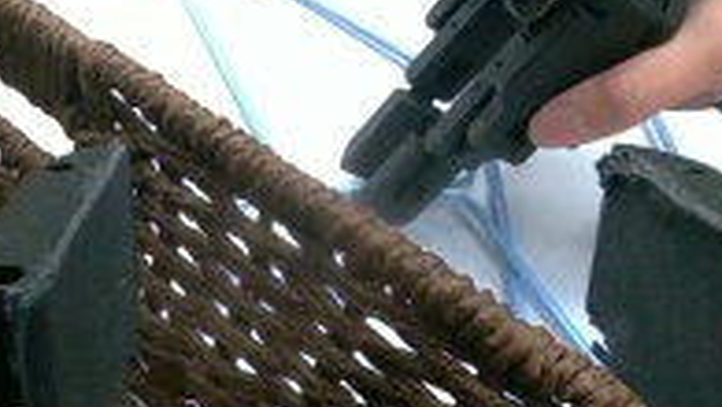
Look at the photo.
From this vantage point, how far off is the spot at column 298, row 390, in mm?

181

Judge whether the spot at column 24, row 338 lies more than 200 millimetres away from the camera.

no

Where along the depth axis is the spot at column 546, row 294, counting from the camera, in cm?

29.7

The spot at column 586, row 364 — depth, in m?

0.132

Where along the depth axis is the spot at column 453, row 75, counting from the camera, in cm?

30.2

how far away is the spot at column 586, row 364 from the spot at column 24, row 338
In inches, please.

3.6

